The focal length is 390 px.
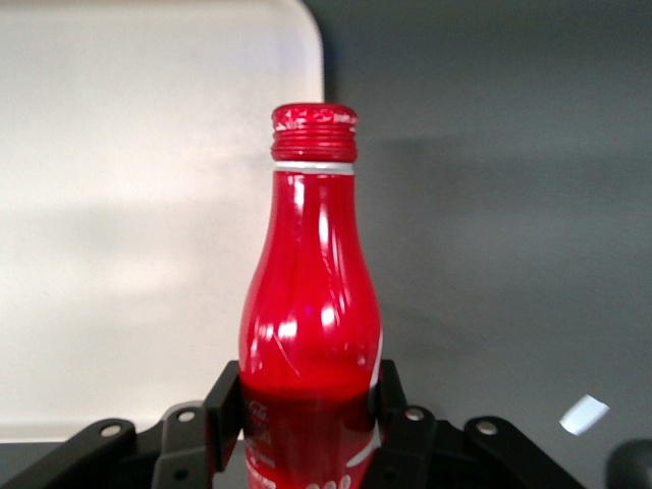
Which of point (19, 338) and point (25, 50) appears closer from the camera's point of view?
point (25, 50)

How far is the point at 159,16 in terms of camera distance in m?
0.209

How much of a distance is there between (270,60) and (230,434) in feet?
0.607

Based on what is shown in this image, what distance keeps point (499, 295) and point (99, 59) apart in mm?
273

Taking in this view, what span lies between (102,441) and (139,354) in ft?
0.568

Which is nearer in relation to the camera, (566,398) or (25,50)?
(25,50)

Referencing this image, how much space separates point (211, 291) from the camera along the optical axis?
9.62 inches

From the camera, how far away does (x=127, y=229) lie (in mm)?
235

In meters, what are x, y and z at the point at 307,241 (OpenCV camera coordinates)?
(-0.007, -0.001, 0.121)

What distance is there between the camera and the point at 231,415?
126 millimetres

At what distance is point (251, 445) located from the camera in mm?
132

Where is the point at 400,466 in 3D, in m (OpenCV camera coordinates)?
(0.014, 0.044, 0.078)

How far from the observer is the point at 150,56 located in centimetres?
21.4

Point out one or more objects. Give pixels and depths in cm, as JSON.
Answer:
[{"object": "tray", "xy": [143, 214], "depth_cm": 23.3}, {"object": "coke bottle", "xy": [311, 305], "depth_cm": 11.9}]

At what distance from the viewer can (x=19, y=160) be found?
226 millimetres

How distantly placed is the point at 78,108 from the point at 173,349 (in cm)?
15.4

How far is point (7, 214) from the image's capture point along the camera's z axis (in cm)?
23.3

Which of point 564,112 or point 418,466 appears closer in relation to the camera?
point 418,466
